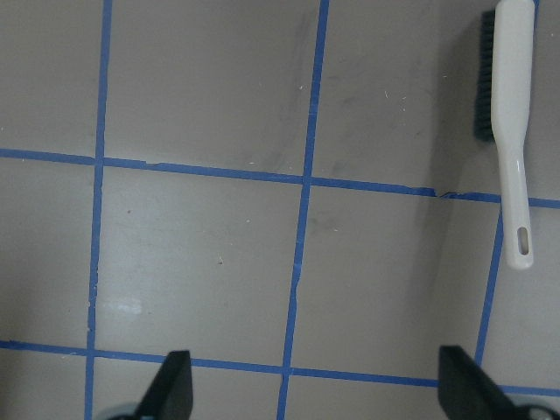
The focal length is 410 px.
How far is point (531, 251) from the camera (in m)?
0.403
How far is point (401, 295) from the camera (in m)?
0.498
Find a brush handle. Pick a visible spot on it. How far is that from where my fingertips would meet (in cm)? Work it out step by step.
Where the fingertips would meet: pixel (312, 357), depth ≈ 16.0 cm
Brush handle: pixel (518, 240), depth ≈ 40.3 cm
Ahead = object depth - fingertip depth = 40.3 - 16.0 = 24.3 cm
Right of the fingertips ≈ 22.4 cm
Down from the fingertips ≈ -2.9 cm
Distance = √(ahead² + right² + down²) = √(24.3² + 22.4² + (-2.9)²) = 33.2 cm
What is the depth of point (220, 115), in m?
0.470
